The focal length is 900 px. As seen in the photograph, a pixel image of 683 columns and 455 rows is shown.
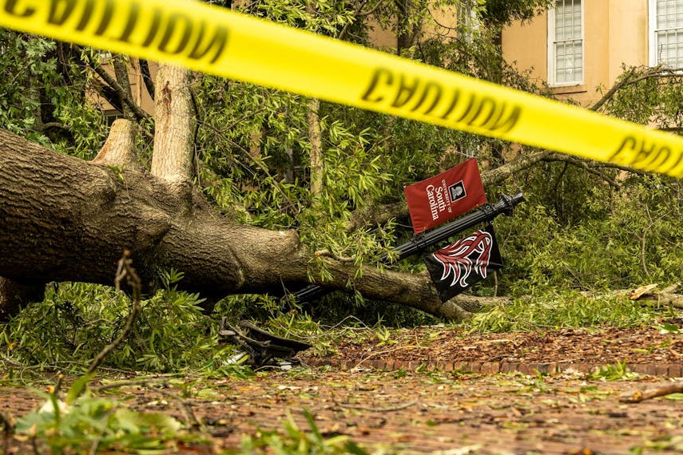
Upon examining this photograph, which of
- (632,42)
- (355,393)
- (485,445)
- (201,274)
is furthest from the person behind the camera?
(632,42)

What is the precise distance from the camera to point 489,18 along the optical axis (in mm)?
15667

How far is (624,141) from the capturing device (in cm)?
425

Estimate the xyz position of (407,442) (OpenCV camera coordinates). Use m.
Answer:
(0.21, 0.70, 2.91)

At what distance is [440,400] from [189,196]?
11.0ft

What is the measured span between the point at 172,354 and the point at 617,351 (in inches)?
126

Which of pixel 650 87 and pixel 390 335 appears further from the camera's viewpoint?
pixel 650 87

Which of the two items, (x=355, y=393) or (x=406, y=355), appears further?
(x=406, y=355)

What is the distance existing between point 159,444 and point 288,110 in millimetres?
6996

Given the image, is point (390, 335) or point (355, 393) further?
point (390, 335)

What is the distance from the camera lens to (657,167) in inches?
173

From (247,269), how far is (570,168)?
6711mm

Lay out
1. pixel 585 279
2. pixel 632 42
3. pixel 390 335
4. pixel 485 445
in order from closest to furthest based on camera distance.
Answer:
1. pixel 485 445
2. pixel 390 335
3. pixel 585 279
4. pixel 632 42

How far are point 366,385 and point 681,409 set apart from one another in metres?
2.11

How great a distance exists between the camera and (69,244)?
586 cm

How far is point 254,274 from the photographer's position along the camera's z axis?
8.21 metres

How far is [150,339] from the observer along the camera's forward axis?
21.0 ft

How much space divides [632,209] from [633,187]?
0.90m

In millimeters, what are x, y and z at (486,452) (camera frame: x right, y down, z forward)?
(437, 676, 2700)

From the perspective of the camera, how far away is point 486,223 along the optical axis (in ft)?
38.0

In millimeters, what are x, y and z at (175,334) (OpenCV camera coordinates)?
(-1216, 780, 6618)

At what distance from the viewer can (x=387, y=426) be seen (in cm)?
337

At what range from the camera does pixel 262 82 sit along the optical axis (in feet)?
10.9
